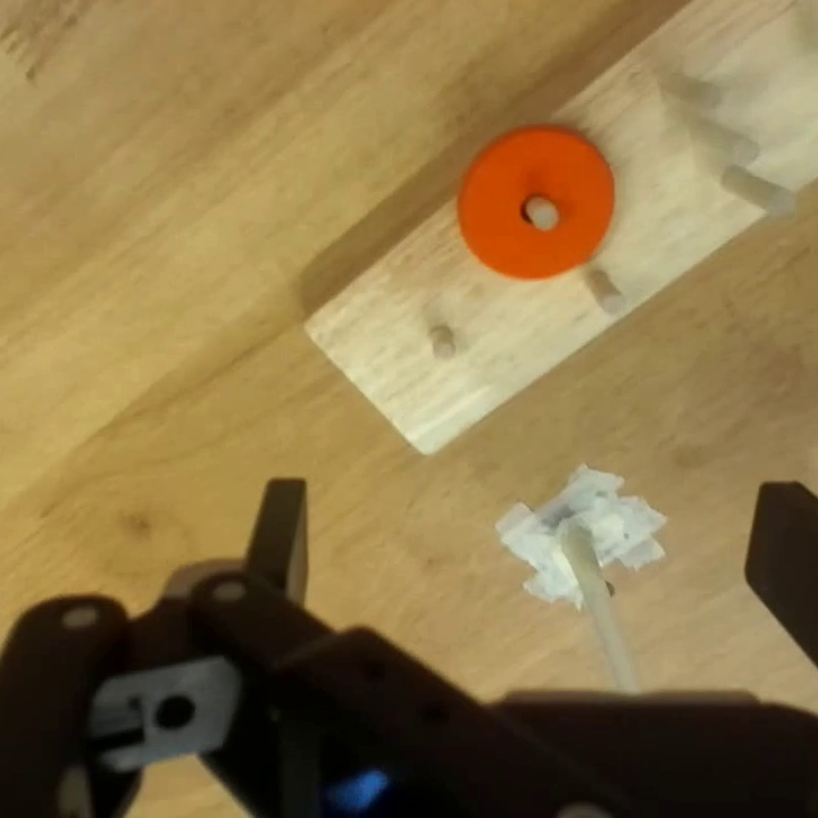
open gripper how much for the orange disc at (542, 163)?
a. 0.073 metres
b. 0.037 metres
b. 0.037 metres
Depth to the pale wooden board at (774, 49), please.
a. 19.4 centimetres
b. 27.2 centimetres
a. 19.4 centimetres
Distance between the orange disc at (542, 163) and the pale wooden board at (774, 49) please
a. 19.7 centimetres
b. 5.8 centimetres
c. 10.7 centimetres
b. 5.8 centimetres
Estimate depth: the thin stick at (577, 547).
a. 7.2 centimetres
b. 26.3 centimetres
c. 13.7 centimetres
b. 26.3 centimetres
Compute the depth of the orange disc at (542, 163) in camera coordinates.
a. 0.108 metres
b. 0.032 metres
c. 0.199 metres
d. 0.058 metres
c. 0.199 metres
